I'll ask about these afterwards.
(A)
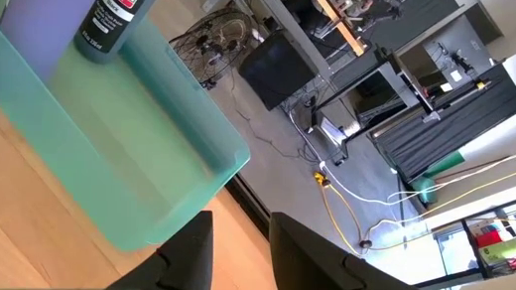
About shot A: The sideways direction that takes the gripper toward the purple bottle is left.
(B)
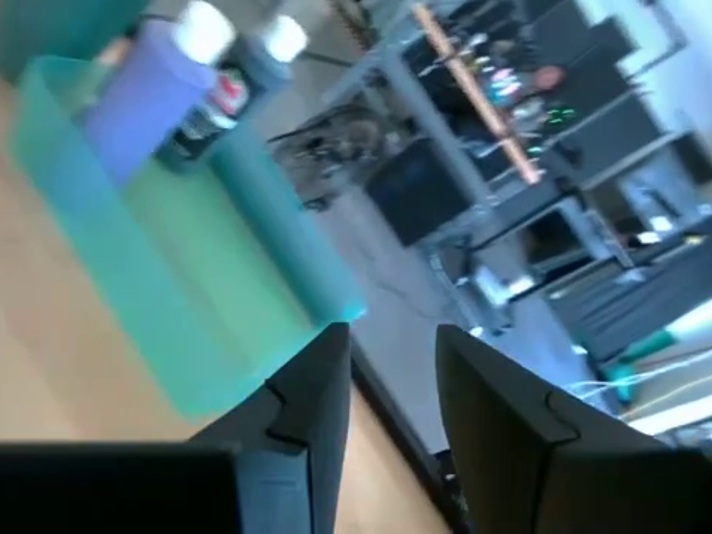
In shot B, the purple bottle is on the left.
